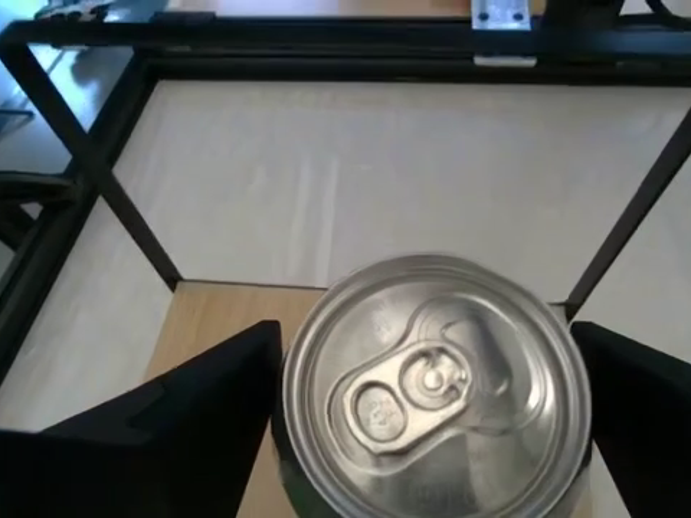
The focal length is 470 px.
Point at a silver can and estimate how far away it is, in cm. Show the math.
Pixel: (434, 417)
Edges: (283, 384), (588, 388)
Size in pixels = √((588 − 283)² + (388 − 384)²) = 305 px
Physical size ≈ 5.4 cm
Depth = focal length × physical size ÷ size in pixels = 470 × 5.4 ÷ 305 = 8.3 cm
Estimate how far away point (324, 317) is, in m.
0.09
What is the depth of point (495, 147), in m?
0.34
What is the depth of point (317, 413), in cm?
8.1
